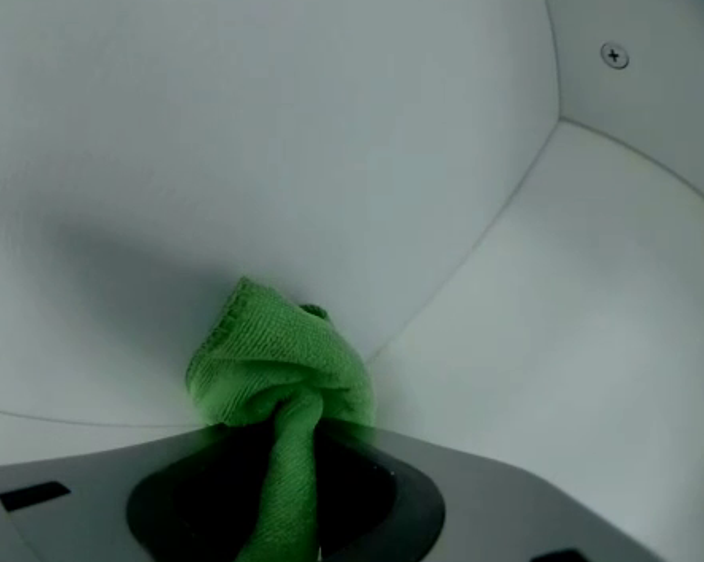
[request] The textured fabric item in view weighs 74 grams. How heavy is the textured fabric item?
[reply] It weighs 74 grams.
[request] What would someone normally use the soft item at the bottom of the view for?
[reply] Wiping and cleaning surfaces
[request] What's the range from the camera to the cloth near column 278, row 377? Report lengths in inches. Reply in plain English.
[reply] 3.7 in from the camera.
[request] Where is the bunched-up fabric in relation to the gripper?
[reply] In the gripper's dark opening
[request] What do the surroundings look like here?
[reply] There are smooth, pale grey-white panels with curved seams between them.
